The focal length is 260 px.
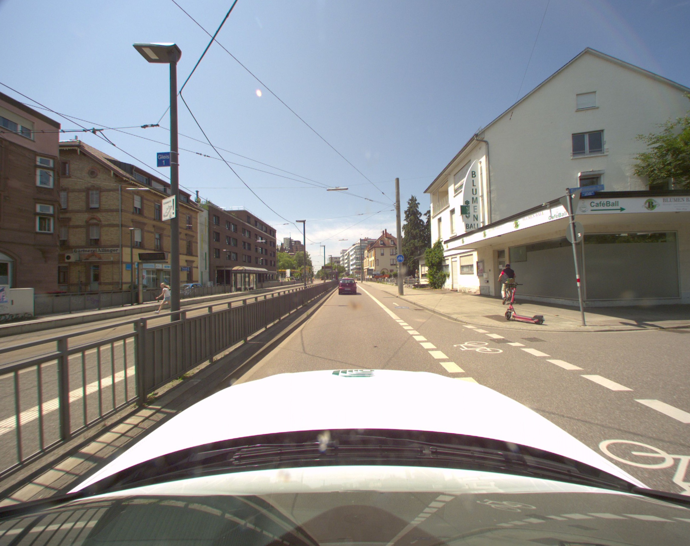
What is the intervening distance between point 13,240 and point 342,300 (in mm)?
23178

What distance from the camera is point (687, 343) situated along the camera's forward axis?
5070mm

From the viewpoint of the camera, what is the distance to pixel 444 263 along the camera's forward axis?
23334 mm

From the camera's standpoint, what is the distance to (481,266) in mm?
16842

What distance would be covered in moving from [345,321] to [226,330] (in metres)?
4.70

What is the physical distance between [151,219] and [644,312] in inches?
1598

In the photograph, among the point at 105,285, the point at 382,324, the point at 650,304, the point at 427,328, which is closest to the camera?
the point at 427,328

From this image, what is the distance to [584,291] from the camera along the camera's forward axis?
956 centimetres

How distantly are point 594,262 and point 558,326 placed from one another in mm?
4430

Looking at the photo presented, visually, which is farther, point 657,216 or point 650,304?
point 650,304

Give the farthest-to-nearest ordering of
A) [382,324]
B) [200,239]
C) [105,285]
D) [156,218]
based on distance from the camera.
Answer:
[200,239] > [156,218] > [105,285] > [382,324]

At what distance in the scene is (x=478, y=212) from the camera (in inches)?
644

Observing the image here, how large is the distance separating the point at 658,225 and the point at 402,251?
3690 centimetres

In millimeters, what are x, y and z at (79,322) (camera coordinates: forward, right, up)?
(10792, -11277, -2084)

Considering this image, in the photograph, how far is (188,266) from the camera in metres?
37.6

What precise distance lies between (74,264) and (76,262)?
0.88 m

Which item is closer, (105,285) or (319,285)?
(319,285)

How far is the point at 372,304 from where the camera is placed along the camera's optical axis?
14790 millimetres

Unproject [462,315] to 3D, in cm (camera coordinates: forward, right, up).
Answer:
(952, 416, -159)

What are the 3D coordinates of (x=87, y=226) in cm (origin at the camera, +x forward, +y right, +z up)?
(2661, -2702, 454)

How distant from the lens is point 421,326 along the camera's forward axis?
303 inches

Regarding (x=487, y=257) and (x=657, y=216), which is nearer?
(x=657, y=216)

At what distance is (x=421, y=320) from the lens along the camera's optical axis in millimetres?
9028
